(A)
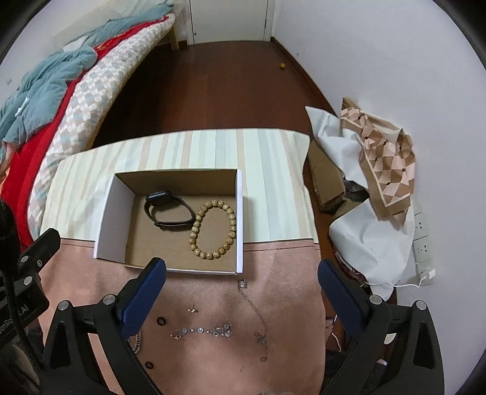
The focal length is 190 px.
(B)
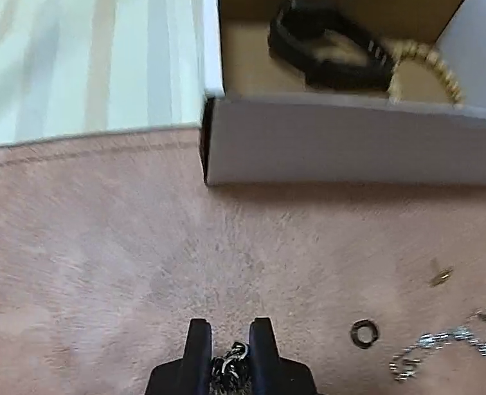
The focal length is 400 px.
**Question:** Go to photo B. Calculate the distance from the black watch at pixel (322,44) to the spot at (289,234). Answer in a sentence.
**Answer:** Taking depth into account, the black watch at pixel (322,44) and the spot at (289,234) are 130 mm apart.

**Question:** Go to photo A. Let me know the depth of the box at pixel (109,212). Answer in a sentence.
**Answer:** The z-distance from the camera to the box at pixel (109,212) is 206 mm.

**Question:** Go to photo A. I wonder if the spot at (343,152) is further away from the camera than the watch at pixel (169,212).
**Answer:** Yes

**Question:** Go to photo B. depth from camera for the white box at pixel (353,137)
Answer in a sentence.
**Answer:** The z-distance from the camera to the white box at pixel (353,137) is 155 mm.

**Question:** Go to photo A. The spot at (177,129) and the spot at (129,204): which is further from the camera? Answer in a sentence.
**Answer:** In terms of distance to the camera, between the spot at (177,129) and the spot at (129,204) the larger belongs to the spot at (177,129).

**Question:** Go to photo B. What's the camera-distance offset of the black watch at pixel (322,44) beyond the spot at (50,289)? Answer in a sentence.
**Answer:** Compared with the spot at (50,289), the black watch at pixel (322,44) is farther from the lens by 77 mm.

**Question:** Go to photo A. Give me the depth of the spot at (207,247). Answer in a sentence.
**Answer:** Along the camera's viewing axis, the spot at (207,247) is 251 mm out.

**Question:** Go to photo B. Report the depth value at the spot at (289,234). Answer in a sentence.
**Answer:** From where the picture was taken, the spot at (289,234) is about 186 mm away.

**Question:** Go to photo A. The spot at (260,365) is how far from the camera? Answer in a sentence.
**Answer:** The depth of the spot at (260,365) is 191 mm.

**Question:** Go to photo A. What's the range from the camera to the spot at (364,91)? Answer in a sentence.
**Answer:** In camera coordinates, the spot at (364,91) has a depth of 609 mm.

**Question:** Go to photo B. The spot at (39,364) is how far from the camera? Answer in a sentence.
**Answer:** The range from the camera to the spot at (39,364) is 146 mm.

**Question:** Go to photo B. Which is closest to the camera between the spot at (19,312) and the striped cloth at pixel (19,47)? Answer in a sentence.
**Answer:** Depth-wise, of the spot at (19,312) and the striped cloth at pixel (19,47), the nearer is the spot at (19,312).

